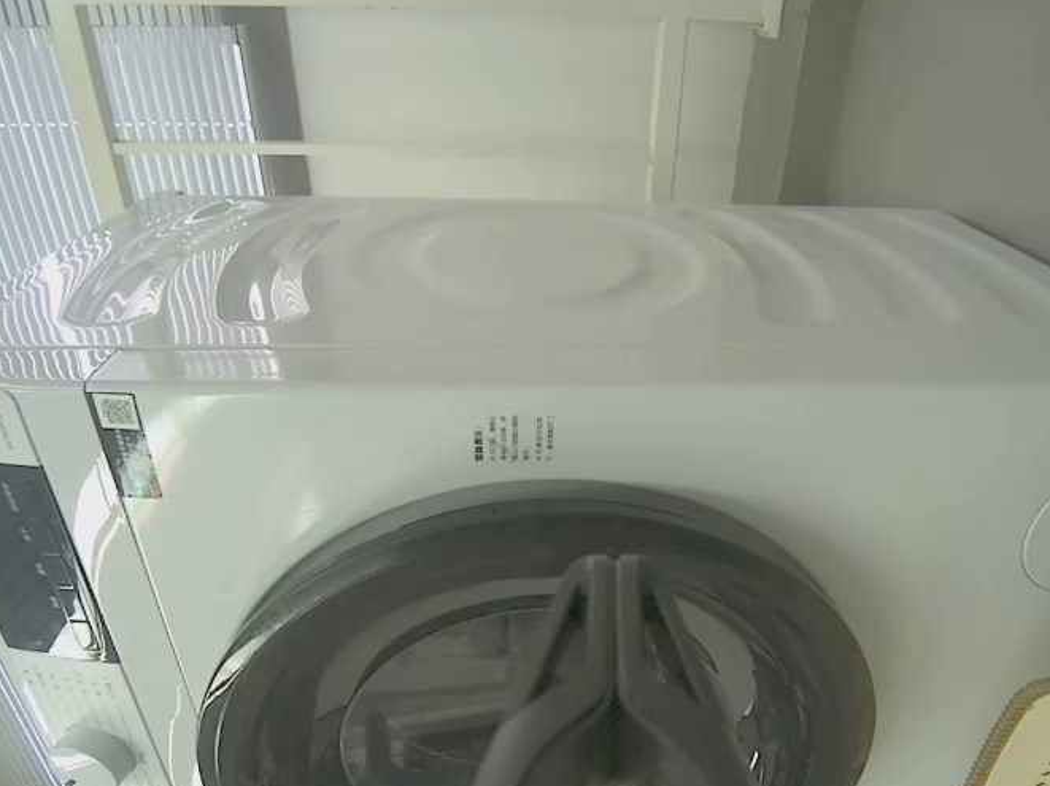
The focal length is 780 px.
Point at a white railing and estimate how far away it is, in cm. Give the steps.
Location: (675, 3)
Edges: (56, 50), (685, 50)
Apparent size = 685 - 56 = 629 px
Physical size: about 82.6 cm
Depth = focal length * physical size / apparent size = 780 * 82.6 / 629 = 102.4 cm
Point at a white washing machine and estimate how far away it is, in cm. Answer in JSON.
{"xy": [280, 435], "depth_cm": 42.6}
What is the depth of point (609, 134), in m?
1.15
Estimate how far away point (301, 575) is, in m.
0.46
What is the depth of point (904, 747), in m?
0.61
